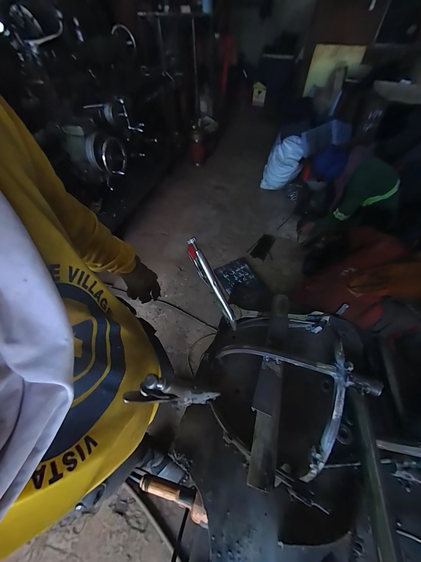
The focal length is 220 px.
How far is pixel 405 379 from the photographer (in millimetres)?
409

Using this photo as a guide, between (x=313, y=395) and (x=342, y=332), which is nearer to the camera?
(x=313, y=395)

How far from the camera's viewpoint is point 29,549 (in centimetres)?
81.7

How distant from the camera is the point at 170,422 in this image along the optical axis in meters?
1.091

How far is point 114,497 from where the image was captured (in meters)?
0.912

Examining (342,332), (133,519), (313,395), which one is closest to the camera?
(313,395)

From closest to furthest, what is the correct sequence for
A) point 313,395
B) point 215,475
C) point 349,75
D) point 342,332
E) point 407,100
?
1. point 215,475
2. point 313,395
3. point 342,332
4. point 407,100
5. point 349,75

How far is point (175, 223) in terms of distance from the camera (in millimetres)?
2039

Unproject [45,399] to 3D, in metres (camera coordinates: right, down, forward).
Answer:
(-0.109, 0.079, 0.148)

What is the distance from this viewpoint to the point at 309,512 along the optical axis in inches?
11.56

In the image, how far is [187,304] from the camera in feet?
4.835

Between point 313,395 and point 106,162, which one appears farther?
point 106,162

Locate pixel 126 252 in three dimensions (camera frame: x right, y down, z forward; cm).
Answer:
(-19.0, -6.4, 50.4)

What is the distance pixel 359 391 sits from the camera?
1.210ft

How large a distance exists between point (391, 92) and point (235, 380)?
7.851ft

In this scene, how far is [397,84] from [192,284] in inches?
82.82

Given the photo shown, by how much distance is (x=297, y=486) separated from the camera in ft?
0.948

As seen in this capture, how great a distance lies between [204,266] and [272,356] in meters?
0.179

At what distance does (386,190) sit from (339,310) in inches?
54.41

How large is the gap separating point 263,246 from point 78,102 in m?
1.420

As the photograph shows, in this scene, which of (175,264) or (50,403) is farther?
(175,264)

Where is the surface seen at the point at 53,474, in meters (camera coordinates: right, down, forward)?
(-0.124, 0.153, 0.177)

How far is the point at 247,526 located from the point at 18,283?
0.383m
